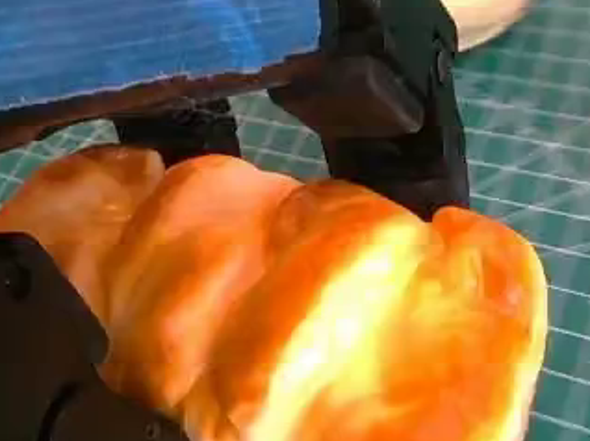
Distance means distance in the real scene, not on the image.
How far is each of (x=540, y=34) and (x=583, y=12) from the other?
0.047 ft

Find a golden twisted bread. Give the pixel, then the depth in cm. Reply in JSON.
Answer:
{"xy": [340, 351], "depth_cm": 10.8}

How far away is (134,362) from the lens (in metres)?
0.11

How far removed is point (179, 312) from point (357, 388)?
0.03 metres

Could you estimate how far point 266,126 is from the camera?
0.695ft

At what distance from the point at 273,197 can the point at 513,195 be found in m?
0.08

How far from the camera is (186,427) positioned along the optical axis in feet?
0.35

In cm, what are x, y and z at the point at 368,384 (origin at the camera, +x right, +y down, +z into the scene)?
(1.1, 2.4, 10.8)

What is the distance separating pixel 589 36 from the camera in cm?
19.6

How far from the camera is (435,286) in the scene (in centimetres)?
11.3

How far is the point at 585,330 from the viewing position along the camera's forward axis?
0.15 metres

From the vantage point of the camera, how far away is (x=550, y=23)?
0.20 m

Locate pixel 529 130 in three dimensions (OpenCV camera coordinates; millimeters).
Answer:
(61, -23, 186)

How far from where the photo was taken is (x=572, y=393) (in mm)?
149
